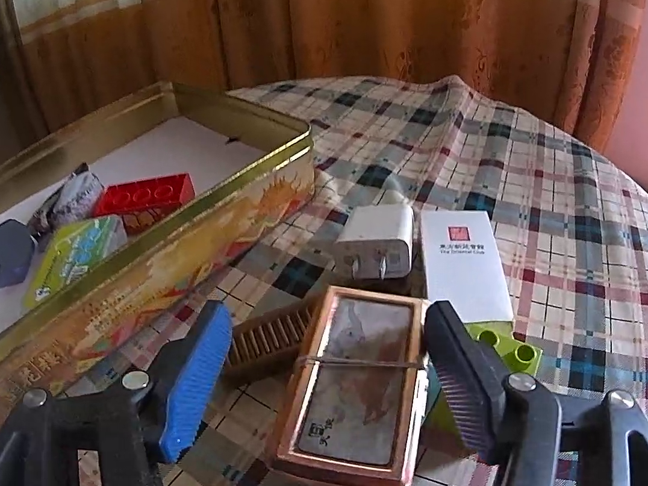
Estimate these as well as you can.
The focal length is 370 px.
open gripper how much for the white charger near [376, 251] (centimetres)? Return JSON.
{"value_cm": 3.6}

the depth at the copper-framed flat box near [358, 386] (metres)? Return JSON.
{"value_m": 0.103}

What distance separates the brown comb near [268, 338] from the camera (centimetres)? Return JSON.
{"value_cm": 15.6}

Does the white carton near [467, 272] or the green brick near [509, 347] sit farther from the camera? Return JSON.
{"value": "white carton"}

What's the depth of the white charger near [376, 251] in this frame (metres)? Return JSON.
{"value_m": 0.172}

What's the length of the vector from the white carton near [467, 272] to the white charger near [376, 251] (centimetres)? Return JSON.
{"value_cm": 4.4}

